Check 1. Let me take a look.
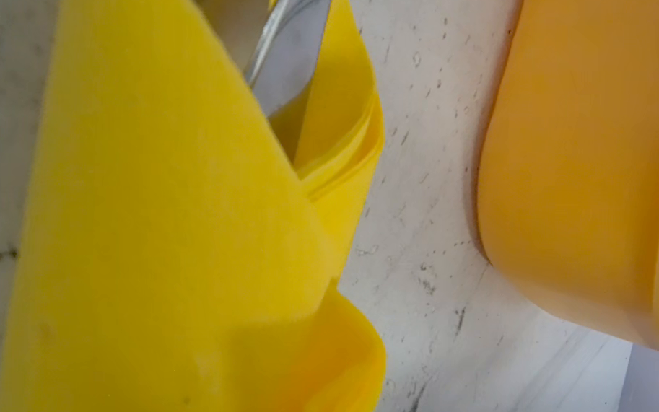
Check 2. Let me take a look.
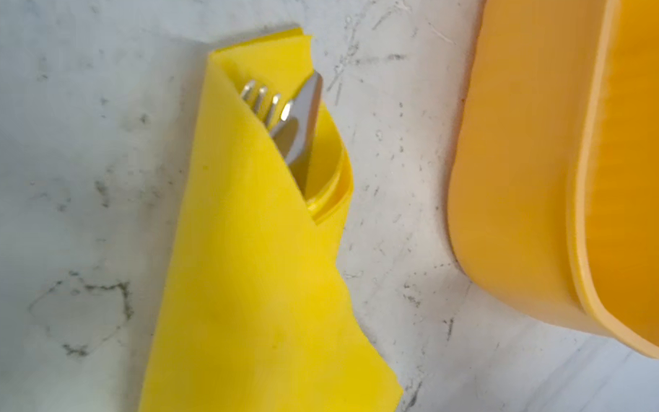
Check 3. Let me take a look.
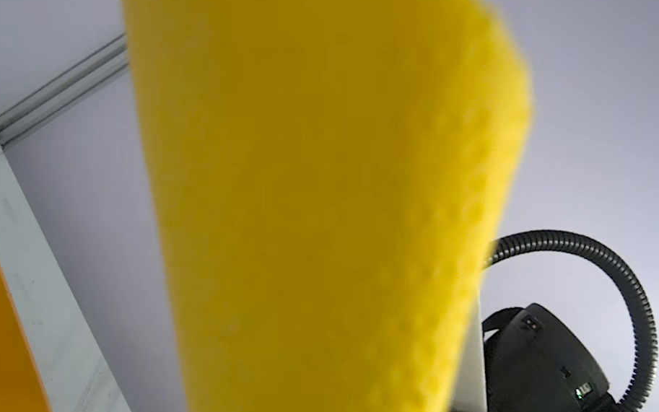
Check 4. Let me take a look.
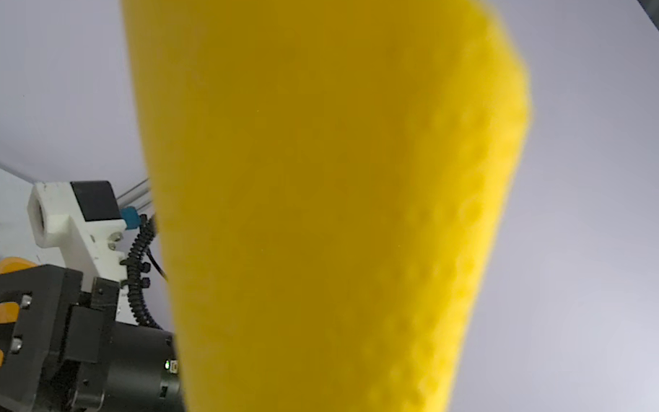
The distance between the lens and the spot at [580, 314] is 29.7 inches.
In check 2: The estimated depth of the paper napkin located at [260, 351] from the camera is 5.4 inches.
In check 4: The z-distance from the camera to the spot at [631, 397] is 28.2 inches.
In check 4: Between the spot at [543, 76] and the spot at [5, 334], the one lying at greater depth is the spot at [543, 76].
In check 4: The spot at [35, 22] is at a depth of 21.3 inches.
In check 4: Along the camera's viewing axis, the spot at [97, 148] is 29.2 inches out.
